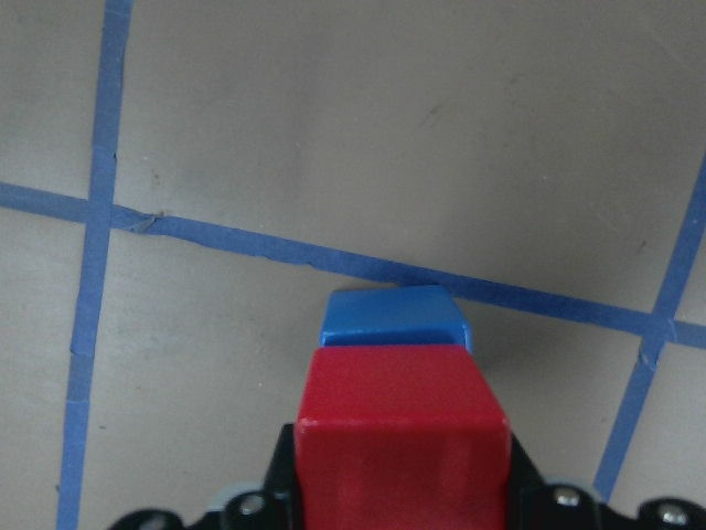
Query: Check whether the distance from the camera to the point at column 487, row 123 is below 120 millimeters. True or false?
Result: False.
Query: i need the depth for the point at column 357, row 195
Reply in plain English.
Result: Seen from the camera, the point at column 357, row 195 lies at a depth of 206 millimeters.
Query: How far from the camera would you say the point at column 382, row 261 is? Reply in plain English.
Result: The distance between the lens and the point at column 382, row 261 is 211 millimeters.
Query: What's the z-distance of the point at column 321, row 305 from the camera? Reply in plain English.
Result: Seen from the camera, the point at column 321, row 305 lies at a depth of 216 millimeters.
